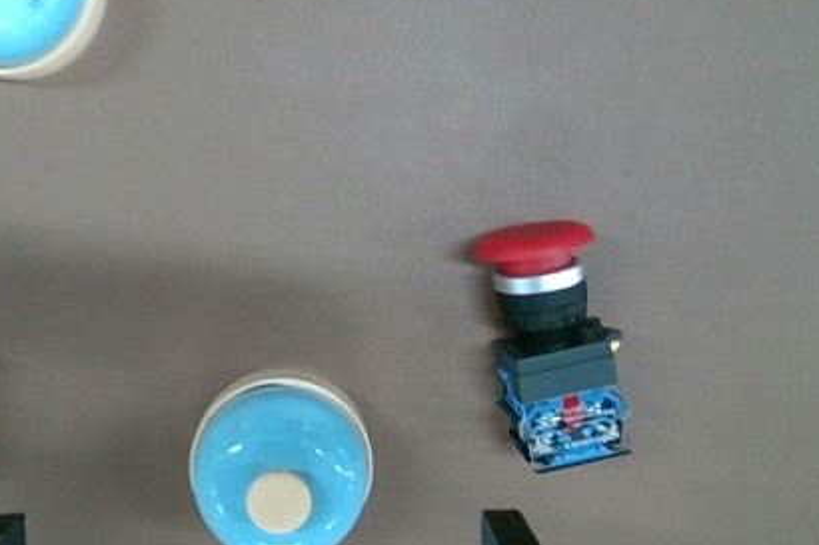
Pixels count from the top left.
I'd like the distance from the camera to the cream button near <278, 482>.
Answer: 9.4 in, roughly.
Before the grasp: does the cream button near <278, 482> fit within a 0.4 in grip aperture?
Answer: no
